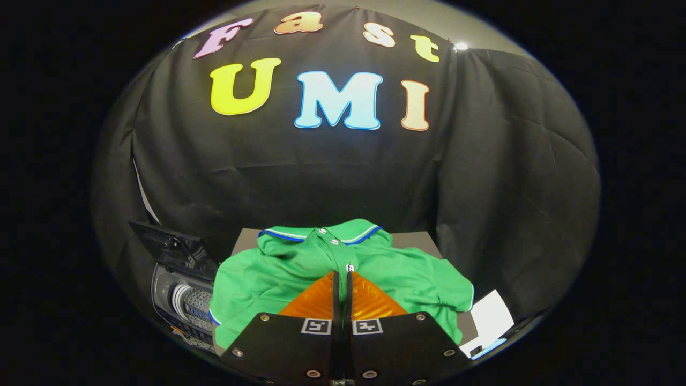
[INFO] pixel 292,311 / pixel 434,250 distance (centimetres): 30.5
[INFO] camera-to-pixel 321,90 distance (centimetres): 58.8
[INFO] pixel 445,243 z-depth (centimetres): 85.9
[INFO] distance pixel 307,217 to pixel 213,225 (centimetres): 53.4
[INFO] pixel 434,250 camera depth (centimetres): 30.1
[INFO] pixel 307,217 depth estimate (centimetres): 87.9
